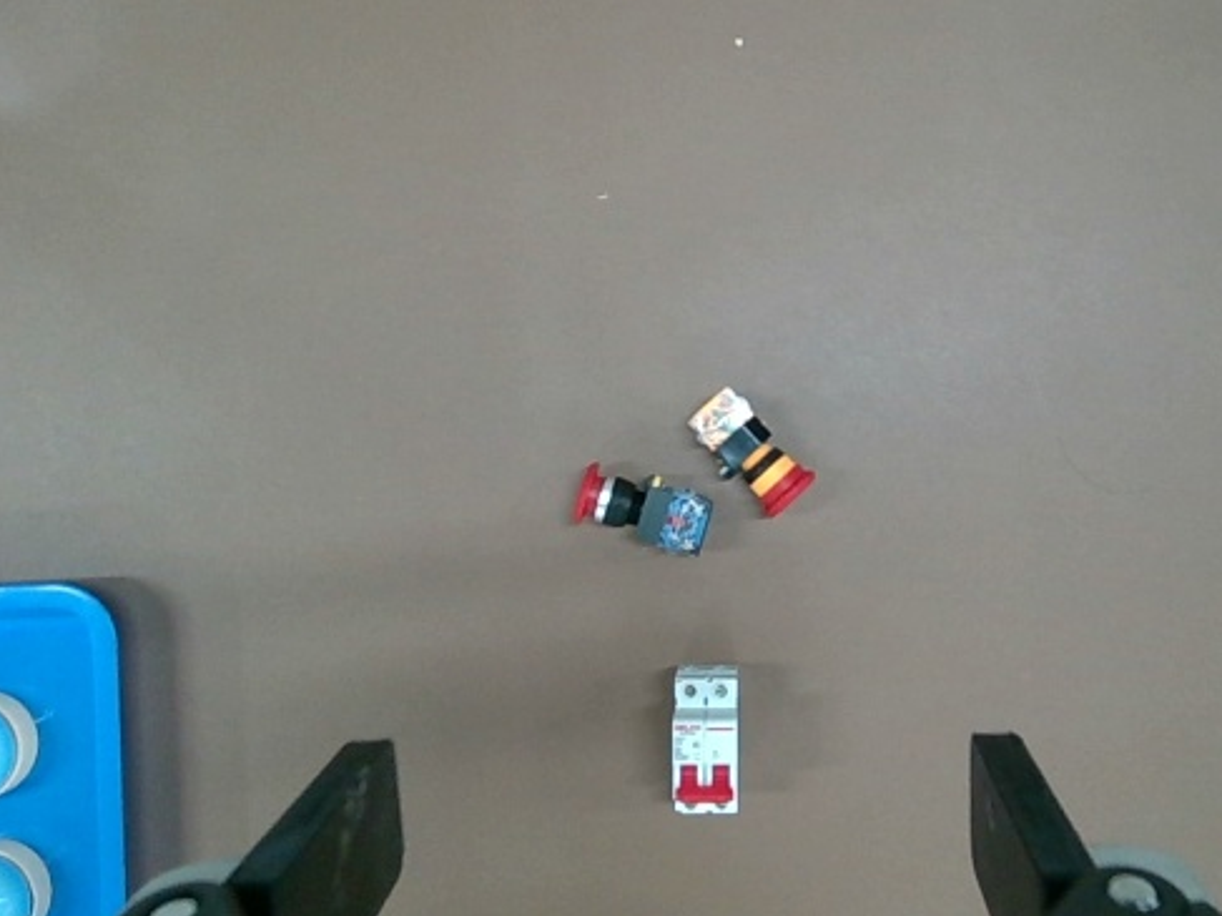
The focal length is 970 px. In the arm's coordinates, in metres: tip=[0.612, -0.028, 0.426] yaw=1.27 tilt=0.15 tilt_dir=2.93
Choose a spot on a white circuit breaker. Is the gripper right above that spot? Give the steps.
White circuit breaker: at (706, 739)
Where the gripper would land: (735, 524)
Error right in the image ≈ -0.016 m
Error up in the image ≈ -0.111 m
Image right, in the arm's axes = (cos(yaw), sin(yaw)) = (cos(1.27), sin(1.27)) = (0.296, 0.955)
Image up, in the arm's axes = (-sin(yaw), cos(yaw)) = (-0.955, 0.296)
Move = error right · image right + error up · image up = -0.016 · (0.296, 0.955) + (-0.111) · (-0.955, 0.296) = (0.101, -0.048) m
New position = tip + move = (0.612, -0.028) + (0.101, -0.048) = (0.713, -0.076) m
Length of the move = √(0.101² + (-0.048)²) = 0.112 m
Lined up (within 0.02 m)? 0.112 ≥ 0.02, so no
